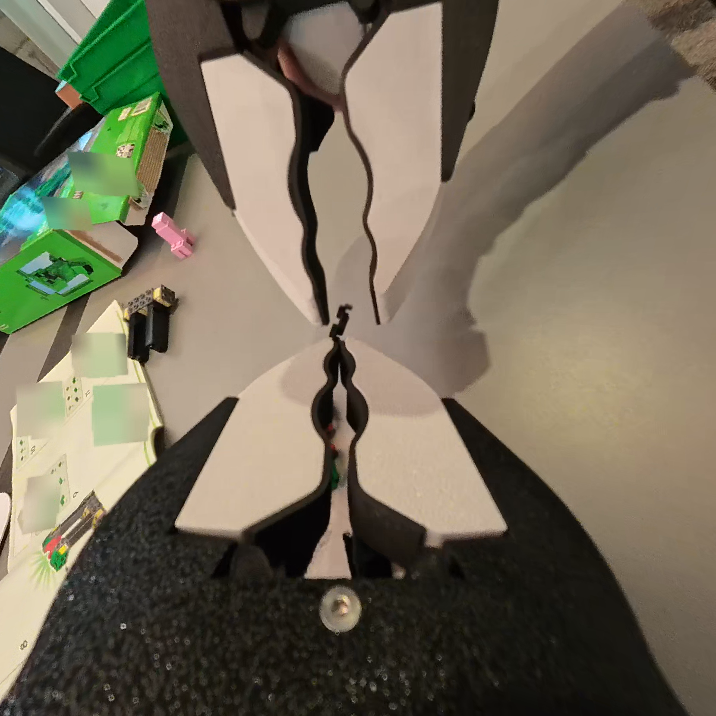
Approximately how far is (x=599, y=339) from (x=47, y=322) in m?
0.596

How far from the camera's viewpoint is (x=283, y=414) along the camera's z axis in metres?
0.089

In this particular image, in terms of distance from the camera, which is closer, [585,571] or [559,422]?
[585,571]

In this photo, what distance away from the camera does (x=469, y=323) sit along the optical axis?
19.3 centimetres

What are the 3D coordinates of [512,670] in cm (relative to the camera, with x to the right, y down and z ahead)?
(1.9, 4.0, 4.5)

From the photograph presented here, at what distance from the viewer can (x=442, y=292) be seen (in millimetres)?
209

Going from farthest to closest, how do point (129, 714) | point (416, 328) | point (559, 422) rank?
1. point (416, 328)
2. point (559, 422)
3. point (129, 714)

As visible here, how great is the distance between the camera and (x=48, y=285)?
399 millimetres

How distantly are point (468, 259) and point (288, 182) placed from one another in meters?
0.130

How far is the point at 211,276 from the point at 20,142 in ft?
3.822

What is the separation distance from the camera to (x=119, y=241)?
1.254ft

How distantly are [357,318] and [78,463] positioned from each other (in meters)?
0.270

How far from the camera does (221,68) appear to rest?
4.02 inches

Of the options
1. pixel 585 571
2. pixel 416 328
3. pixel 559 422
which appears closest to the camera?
pixel 585 571

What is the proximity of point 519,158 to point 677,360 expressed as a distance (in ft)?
0.495

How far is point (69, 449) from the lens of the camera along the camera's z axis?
294mm

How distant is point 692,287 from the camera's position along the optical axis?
15.8 cm

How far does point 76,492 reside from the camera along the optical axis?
10.47 inches

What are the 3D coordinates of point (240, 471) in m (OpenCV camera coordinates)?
(-0.026, 0.024, 0.073)

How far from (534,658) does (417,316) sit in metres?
0.175

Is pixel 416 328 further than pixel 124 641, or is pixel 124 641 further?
pixel 416 328

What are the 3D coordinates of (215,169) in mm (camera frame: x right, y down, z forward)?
(-48, -64, 116)

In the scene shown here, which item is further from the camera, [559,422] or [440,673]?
[559,422]
